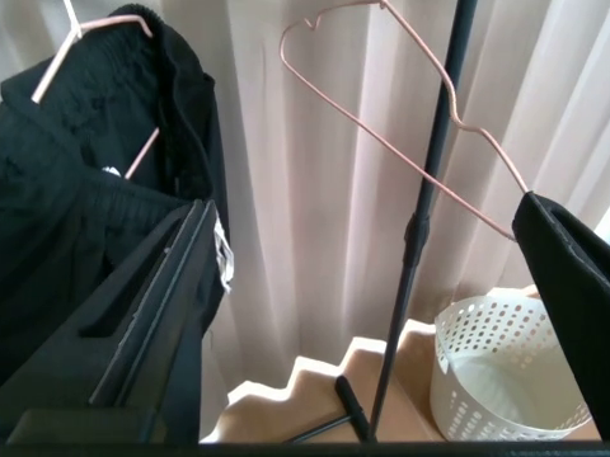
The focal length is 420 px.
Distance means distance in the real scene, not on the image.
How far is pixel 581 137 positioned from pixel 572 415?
0.699m

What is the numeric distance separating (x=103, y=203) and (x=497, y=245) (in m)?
1.163

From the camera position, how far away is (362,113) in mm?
700

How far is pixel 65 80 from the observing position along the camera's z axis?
1.012 ft

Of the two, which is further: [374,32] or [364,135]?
[364,135]

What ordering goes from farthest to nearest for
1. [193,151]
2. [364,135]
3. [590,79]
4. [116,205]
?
[590,79], [364,135], [193,151], [116,205]

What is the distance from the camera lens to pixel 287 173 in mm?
801

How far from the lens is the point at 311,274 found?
997 mm

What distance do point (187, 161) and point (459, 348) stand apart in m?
1.085

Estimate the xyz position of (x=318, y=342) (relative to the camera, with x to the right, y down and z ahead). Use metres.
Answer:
(0.039, 0.324, 1.193)

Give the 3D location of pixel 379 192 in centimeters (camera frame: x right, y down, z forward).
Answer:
(17.2, -8.5, 95.2)

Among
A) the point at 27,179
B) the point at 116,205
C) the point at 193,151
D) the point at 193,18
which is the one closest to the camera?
the point at 27,179

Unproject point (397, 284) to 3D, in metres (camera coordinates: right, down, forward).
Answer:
(0.255, 0.155, 1.138)

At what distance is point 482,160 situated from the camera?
0.937 meters

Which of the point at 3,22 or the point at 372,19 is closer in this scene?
the point at 3,22

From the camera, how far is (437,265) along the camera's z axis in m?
1.187

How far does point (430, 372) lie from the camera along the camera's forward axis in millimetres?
1278

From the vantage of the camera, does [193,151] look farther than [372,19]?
No

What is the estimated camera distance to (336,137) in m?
0.737

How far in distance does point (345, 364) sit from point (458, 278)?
1.455 feet

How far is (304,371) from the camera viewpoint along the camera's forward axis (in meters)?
1.296

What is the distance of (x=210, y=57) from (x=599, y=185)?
1.221m

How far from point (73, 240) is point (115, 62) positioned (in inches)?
7.00
